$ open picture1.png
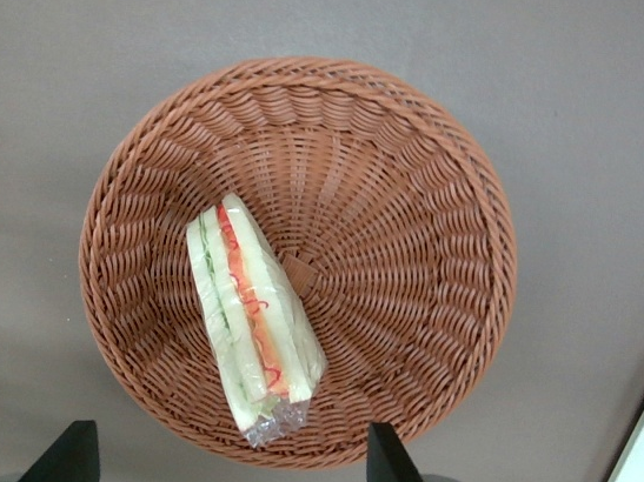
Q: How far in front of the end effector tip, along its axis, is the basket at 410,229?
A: roughly 17.9 cm
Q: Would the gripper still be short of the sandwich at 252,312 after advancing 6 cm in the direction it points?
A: yes
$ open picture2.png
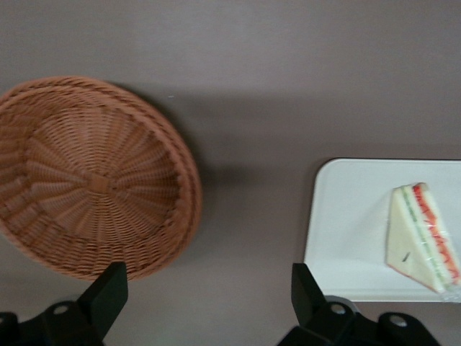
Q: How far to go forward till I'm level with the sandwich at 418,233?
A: roughly 21.7 cm
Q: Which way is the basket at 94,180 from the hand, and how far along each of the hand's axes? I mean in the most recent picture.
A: left: 18.5 cm, then up: 0.7 cm, then forward: 24.1 cm
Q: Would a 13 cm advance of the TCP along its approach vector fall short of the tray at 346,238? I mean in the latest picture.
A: yes
